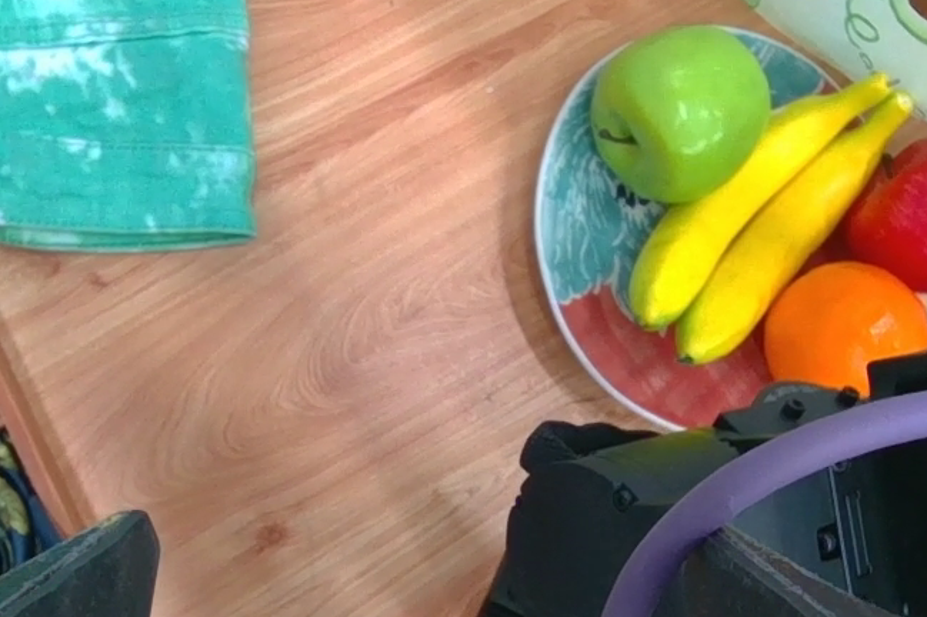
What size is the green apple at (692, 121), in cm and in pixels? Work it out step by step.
Physical span: about 7.7 cm
Edge pixels: (621, 50), (738, 167)
Apparent span = sqrt((738 - 621)^2 + (167 - 50)^2) = 165 px
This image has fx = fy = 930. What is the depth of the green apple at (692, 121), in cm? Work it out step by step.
Distance = focal length * physical span / apparent span = 930 * 7.7 / 165 = 43.4 cm
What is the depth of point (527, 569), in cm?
23.9
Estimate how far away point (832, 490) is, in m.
0.211
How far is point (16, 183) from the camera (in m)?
0.386
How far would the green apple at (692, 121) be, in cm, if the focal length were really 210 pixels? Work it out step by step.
Distance = focal length * physical span / apparent span = 210 * 7.7 / 165 = 9.8 cm
